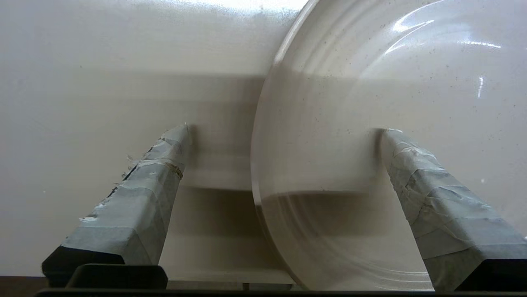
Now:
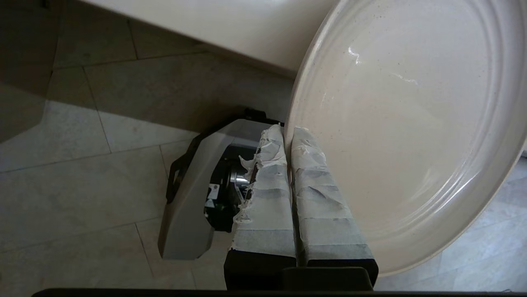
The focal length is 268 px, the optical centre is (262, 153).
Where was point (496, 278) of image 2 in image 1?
out of view
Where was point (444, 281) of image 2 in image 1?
out of view
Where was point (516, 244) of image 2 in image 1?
out of view
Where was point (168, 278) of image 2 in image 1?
out of view
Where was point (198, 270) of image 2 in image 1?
out of view
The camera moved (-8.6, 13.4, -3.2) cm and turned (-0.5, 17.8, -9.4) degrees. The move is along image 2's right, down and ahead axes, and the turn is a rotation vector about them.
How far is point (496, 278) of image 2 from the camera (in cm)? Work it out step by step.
Same point in image 1: out of view, so can't triangulate
Depth by eye ≈ 209.2 cm
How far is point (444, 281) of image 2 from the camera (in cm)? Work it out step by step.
Same point in image 1: out of view, so can't triangulate
Depth by eye ≈ 189.9 cm
